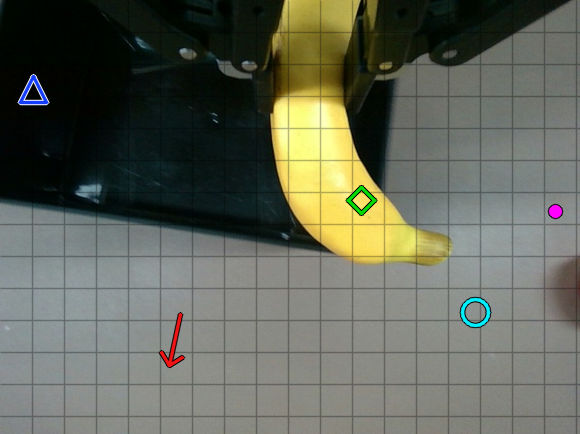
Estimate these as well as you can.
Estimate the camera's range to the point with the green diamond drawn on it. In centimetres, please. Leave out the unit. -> 14.7
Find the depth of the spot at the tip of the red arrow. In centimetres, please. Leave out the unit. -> 34.9
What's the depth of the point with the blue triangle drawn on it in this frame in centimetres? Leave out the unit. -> 32.8
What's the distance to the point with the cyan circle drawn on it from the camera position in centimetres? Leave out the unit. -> 34.8
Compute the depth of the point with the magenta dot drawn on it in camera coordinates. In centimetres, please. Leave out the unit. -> 35.5
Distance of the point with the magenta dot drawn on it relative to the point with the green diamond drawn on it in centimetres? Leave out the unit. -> 32.0
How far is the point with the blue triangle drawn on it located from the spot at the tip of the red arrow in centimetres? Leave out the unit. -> 29.6
